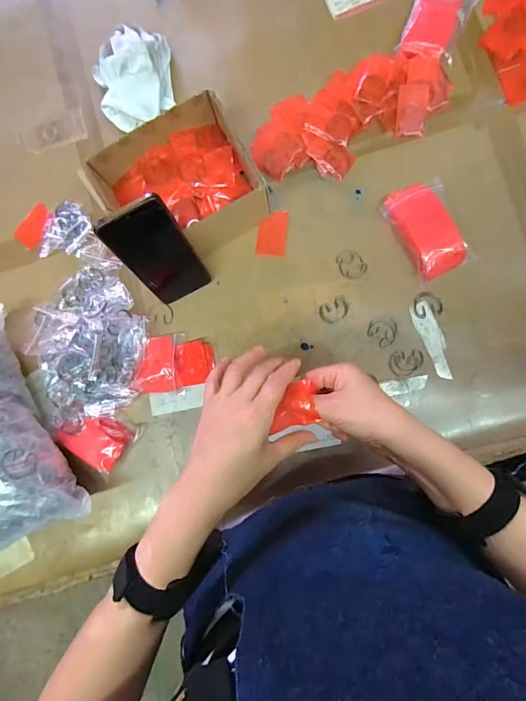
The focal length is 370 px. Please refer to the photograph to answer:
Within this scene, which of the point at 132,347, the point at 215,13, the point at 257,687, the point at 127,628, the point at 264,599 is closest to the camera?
the point at 257,687

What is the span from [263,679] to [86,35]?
79.0 cm

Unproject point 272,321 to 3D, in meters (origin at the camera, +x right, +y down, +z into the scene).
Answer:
(0.014, -0.041, 0.520)

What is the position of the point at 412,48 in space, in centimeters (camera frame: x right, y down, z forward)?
(20.4, -41.2, 50.4)

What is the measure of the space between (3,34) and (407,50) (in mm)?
594

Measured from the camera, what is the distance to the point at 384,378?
0.50m

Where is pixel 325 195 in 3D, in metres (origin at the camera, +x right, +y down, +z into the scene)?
(0.088, -0.219, 0.521)

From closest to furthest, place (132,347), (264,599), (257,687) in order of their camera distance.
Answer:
1. (257,687)
2. (264,599)
3. (132,347)

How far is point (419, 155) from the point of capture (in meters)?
0.51

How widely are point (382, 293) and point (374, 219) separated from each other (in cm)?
10.4

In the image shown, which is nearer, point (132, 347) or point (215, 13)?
point (132, 347)

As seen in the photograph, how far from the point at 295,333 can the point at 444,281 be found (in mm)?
210

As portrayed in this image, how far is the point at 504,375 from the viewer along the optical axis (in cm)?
49.6

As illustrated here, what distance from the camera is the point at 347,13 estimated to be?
0.53 meters

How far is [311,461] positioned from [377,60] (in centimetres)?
55.6

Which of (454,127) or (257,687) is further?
(454,127)

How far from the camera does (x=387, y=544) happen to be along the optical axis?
0.919 ft

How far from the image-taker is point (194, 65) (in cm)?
54.3

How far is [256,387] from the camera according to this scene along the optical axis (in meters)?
0.34

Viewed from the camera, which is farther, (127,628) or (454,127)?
(454,127)

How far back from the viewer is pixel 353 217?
518mm

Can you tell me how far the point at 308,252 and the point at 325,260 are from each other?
0.03 meters

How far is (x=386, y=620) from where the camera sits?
18.3cm
